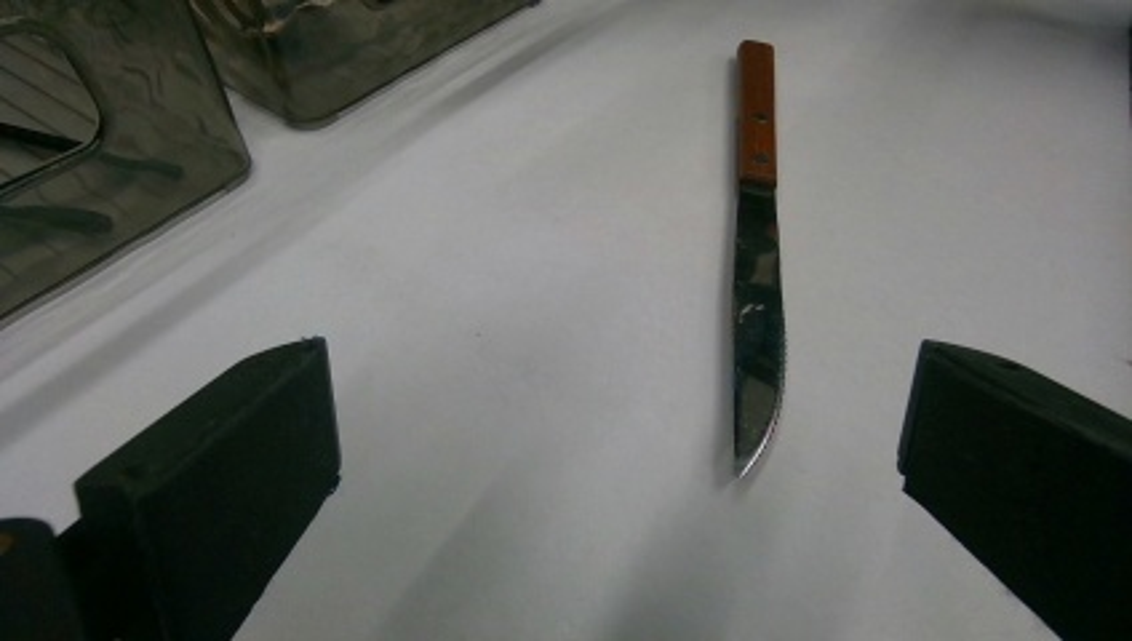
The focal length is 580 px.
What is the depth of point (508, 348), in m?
0.152
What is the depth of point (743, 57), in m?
0.243
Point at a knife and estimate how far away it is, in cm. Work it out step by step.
Location: (754, 255)
Edge pixels: (735, 259), (778, 259)
Size in pixels = 778 - 735 = 43 px
Real size ≈ 1.3 cm
Depth = focal length · real size / size in pixels = 580 · 1.3 / 43 = 17.5 cm
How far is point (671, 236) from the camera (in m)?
0.185
